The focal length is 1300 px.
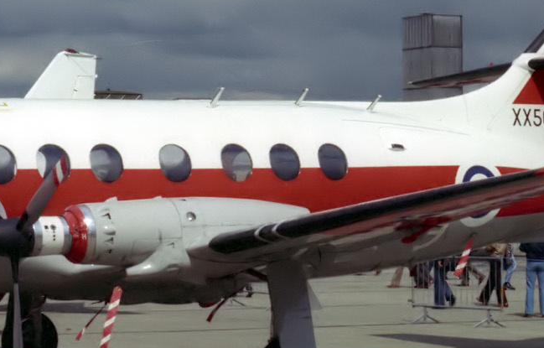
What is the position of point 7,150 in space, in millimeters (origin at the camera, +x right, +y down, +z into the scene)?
(-2893, -257, 14021)

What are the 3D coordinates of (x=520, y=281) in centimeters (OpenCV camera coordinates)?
(644, 279, 3451)

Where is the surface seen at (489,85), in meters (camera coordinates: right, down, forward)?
(2.86, -1.16, 17.47)

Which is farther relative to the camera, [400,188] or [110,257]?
[400,188]

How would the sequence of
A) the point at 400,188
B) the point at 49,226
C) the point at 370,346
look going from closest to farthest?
the point at 49,226 → the point at 400,188 → the point at 370,346

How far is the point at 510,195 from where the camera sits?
42.0 ft

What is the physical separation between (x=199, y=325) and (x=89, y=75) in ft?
24.9

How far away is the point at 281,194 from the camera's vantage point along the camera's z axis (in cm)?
1516

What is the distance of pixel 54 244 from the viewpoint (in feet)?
40.5

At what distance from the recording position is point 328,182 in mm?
15479

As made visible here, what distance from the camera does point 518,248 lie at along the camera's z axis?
131ft

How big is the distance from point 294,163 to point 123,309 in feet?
37.9

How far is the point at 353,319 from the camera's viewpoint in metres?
23.9

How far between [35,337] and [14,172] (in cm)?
310

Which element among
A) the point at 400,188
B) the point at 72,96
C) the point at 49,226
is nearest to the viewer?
the point at 49,226

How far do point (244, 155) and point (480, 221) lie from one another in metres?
3.12

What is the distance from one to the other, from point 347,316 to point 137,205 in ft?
39.2

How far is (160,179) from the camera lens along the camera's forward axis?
572 inches

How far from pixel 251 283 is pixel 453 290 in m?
16.3

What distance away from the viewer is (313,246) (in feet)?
44.0

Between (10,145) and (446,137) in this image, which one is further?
(446,137)

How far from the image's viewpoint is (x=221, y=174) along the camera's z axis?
14.9 metres

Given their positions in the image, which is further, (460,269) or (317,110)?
(460,269)
